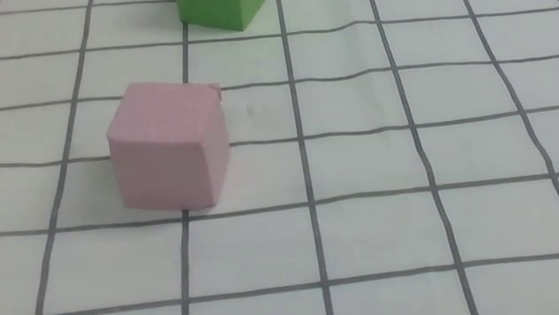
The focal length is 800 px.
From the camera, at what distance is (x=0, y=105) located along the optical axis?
1.226 ft

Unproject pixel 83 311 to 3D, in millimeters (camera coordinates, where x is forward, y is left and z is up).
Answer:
(277, 66, -52)

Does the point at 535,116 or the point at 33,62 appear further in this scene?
the point at 33,62

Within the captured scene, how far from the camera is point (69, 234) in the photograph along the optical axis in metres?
0.307

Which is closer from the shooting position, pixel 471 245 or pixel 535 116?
pixel 471 245

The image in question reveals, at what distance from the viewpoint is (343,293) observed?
0.271m

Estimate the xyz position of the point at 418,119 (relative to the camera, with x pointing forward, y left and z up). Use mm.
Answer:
(339, -59, 16)

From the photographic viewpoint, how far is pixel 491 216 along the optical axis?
0.291 metres

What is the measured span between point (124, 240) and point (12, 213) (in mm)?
49

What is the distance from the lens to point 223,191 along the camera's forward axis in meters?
0.315

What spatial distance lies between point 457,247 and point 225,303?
0.277 ft

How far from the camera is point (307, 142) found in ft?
1.096

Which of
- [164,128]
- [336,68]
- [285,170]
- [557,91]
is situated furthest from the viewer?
[336,68]

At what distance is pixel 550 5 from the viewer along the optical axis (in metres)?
0.401

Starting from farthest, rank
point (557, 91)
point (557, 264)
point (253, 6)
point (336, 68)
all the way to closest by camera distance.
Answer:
point (253, 6), point (336, 68), point (557, 91), point (557, 264)

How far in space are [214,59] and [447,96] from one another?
113 mm

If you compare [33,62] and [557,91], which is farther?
[33,62]

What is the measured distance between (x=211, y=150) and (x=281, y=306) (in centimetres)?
6.6

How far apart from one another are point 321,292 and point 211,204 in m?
0.060

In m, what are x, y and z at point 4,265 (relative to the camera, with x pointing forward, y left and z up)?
(0.298, 0.099, -0.039)

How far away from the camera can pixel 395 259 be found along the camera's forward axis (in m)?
0.280

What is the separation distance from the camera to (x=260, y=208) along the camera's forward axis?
0.306 metres

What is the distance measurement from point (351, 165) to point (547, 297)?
9.6cm
